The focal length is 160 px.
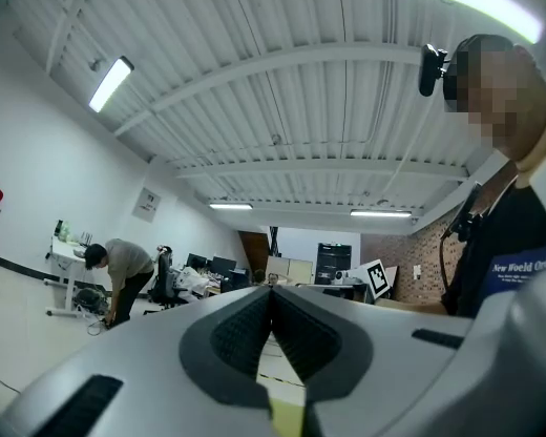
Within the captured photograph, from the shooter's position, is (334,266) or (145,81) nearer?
(145,81)

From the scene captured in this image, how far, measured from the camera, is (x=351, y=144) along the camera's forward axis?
5.921 feet

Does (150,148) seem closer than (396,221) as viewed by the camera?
Yes

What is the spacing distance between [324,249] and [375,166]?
23.330 feet

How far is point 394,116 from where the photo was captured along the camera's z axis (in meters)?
1.260

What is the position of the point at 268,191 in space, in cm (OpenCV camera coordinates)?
(-10.2, -58.7, 342.4)

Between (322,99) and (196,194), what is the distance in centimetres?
366.7

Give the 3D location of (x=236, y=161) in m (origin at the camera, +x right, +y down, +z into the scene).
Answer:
(-0.624, -0.986, 2.574)

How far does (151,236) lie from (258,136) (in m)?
2.810

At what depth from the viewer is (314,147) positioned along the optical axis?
1.995 metres

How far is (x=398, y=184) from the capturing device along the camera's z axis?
7.614 ft

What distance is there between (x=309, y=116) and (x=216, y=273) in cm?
317.6

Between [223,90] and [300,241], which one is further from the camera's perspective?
[300,241]

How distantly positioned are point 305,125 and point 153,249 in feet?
11.385

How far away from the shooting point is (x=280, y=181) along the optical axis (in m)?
2.937

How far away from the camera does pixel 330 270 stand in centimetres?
808.7

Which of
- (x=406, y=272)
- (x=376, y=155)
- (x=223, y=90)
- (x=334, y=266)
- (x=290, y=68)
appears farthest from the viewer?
(x=334, y=266)

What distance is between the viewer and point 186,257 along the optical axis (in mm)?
3533

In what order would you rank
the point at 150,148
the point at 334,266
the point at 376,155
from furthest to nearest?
the point at 334,266 > the point at 150,148 > the point at 376,155

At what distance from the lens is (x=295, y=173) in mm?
2647

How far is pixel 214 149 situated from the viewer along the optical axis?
2.342 m

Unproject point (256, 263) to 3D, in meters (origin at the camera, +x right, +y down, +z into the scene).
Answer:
(-0.692, 1.935, 6.720)

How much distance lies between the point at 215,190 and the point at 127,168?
2001 mm
